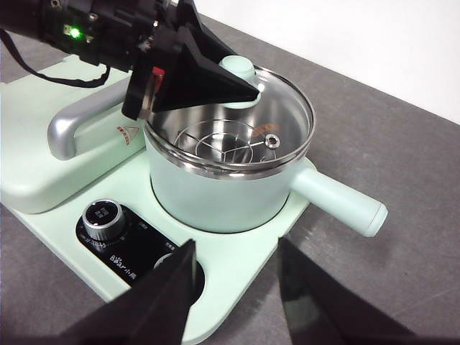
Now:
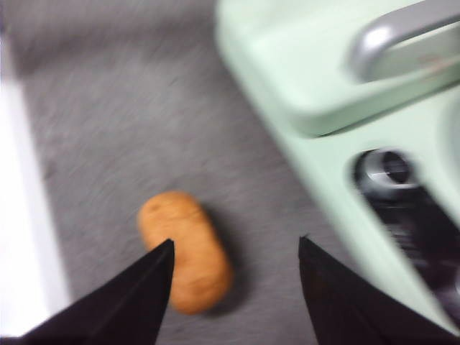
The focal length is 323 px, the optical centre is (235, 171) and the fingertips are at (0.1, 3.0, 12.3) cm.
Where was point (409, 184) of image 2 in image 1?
[116, 218]
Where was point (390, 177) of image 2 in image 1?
[103, 221]
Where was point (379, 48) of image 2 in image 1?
[66, 133]
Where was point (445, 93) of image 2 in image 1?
[150, 146]
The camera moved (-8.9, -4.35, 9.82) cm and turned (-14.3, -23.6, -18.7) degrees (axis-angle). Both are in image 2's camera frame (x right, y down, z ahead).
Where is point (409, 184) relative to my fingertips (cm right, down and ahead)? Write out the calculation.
In image 1: (116, 218)
Lens distortion: small
Corrected for the turn = (116, 218) rotated by (14.3, 23.6, 18.7) degrees = (257, 120)
Shift in x = 257 − 409 = -152 px
Pixels from centre = 257 − 235 = 22 px
Depth = (focal length × move right − pixels from centre × move ahead) ÷ shift = (323 × (-8.9) − 22 × 9.82) ÷ (-152) = (-2874.7 − 216.04) ÷ (-152) = -3090.74 ÷ (-152) = 20.3 cm
Right of the camera = (x − centre x) × depth ÷ focal length = (409 − 235) × 20.3 ÷ 323 = 10.9 cm
Down from the camera = (y − centre y) × depth ÷ focal length = (184 − 171) × 20.3 ÷ 323 = 0.8 cm
From the fingertips = (right, down, depth) − fingertips = (10.9, 0.8, 20.3) − (0.1, 3.0, 12.3) = (10.8, -2.2, 8.0) cm
Is that point where the fingertips would close? no
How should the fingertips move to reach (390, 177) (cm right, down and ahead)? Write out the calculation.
In image 1: (103, 221)
Lens distortion: small
Corrected for the turn = (103, 221) rotated by (14.3, 23.6, 18.7) degrees = (245, 119)
Shift in x = 245 − 390 = -145 px
Pixels from centre = 245 − 235 = 10 px
Depth = (focal length × move right − pixels from centre × move ahead) ÷ shift = (323 × (-8.9) − 10 × 9.82) ÷ (-145) = (-2874.7 − 98.2) ÷ (-145) = -2972.9 ÷ (-145) = 20.5 cm
Right of the camera = (x − centre x) × depth ÷ focal length = (390 − 235) × 20.5 ÷ 323 = 9.8 cm
Down from the camera = (y − centre y) × depth ÷ focal length = (177 − 171) × 20.5 ÷ 323 = 0.4 cm
From the fingertips = (right, down, depth) − fingertips = (9.8, 0.4, 20.5) − (0.1, 3.0, 12.3) = (9.7, -2.6, 8.2) cm
Is that point where the fingertips would close? no
